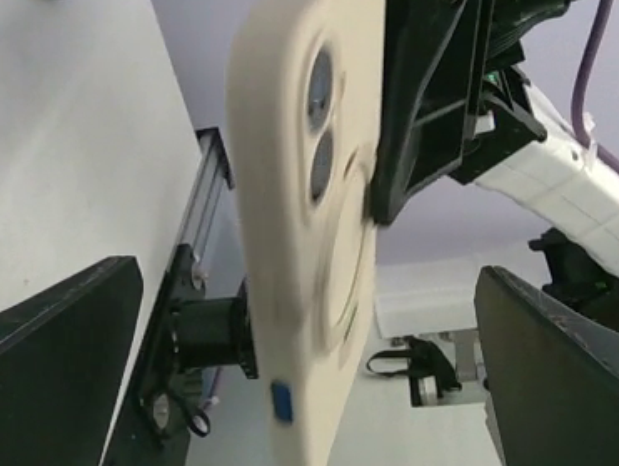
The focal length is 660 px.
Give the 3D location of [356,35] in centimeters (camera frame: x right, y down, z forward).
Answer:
(1.0, -4.4, 14.3)

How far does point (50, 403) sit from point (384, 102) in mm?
135

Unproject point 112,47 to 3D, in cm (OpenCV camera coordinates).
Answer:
(-16.8, -15.9, 55.8)

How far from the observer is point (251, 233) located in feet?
0.421

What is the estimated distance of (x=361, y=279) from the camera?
0.664 ft

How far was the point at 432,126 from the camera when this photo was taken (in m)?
0.239

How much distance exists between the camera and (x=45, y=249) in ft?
1.391

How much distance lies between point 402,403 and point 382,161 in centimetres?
281.8

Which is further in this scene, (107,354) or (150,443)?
(150,443)

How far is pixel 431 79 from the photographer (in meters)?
0.233

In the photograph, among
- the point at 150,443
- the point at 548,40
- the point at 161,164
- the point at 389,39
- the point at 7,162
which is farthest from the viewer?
the point at 548,40

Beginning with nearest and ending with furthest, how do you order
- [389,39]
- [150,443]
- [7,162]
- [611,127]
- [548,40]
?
1. [389,39]
2. [7,162]
3. [150,443]
4. [548,40]
5. [611,127]

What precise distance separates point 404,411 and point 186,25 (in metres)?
2.403

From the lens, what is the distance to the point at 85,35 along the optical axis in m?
0.510

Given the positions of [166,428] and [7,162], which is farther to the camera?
[166,428]

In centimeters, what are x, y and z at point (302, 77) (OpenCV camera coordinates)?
(-0.1, -2.6, 11.0)

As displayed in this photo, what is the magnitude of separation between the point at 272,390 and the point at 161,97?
548mm

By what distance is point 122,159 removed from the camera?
1.816ft

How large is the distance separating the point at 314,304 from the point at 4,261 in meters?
0.289

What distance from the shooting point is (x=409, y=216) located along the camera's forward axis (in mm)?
879

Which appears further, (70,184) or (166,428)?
(166,428)

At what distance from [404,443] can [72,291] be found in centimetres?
280.8

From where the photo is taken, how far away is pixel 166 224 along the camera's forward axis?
0.640m
